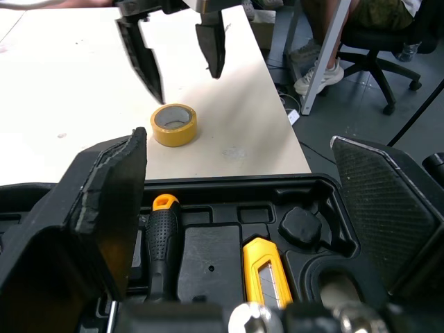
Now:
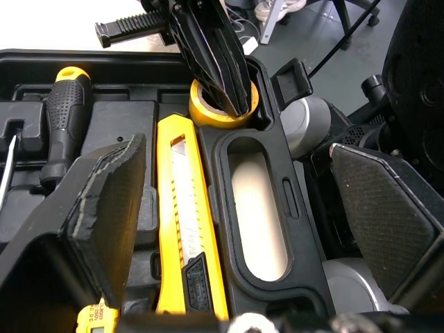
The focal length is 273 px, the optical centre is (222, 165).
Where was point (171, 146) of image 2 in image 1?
[258, 272]
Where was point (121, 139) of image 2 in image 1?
[211, 267]
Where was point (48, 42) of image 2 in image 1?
hidden
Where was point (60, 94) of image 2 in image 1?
[158, 224]
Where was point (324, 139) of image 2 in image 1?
hidden
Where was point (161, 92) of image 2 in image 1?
[241, 209]
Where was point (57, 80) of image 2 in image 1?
[154, 209]
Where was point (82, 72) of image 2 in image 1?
[174, 199]
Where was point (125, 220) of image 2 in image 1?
on the gripper
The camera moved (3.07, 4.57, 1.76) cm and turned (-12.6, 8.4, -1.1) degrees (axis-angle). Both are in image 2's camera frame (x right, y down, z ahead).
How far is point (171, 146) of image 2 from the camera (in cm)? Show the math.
Same point in image 1: (258, 272)
Lens distortion: small
Without the rotation = (258, 272) rotated by (12.6, -8.4, 1.1) degrees = (215, 207)
Shift in y = 207 - 146 = 61 px
Pixels from centre = 207 - 165 = 42 px
Depth = (focal length * move down - pixels from centre * move ahead) / shift = (273 * 4.57 - 42 * 1.76) / 61 = (1247.61 - 73.92) / 61 = 1173.69 / 61 = 19.2 cm
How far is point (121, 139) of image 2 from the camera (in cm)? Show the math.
Same point in image 1: (211, 267)
Lens distortion: small
Without the rotation = (211, 267) rotated by (12.6, -8.4, 1.1) degrees = (171, 203)
Shift in y = 203 - 139 = 64 px
Pixels from centre = 203 - 165 = 38 px
Depth = (focal length * move down - pixels from centre * move ahead) / shift = (273 * 4.57 - 38 * 1.76) / 64 = (1247.61 - 66.88) / 64 = 1180.73 / 64 = 18.4 cm
